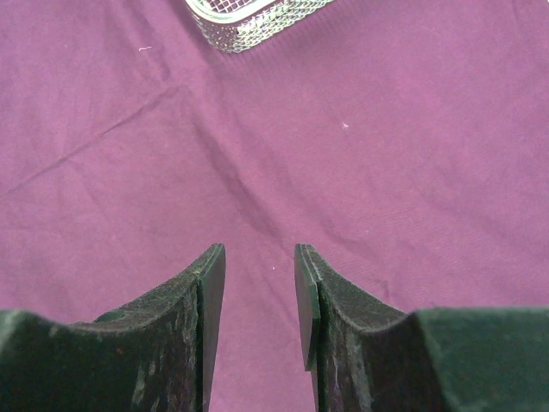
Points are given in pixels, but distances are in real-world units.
the spot at pixel column 293, row 154–the spot at pixel column 438, row 27 distance: 16.3 centimeters
the spot at pixel column 477, row 65 observed depth: 28.5 centimeters
spatial distance the spot at pixel column 264, row 34 to the spot at pixel column 70, row 124: 17.2 centimeters
depth of the spot at pixel column 70, row 124: 27.5 centimeters
the spot at pixel column 460, row 109 z distance from camera: 28.4 centimeters
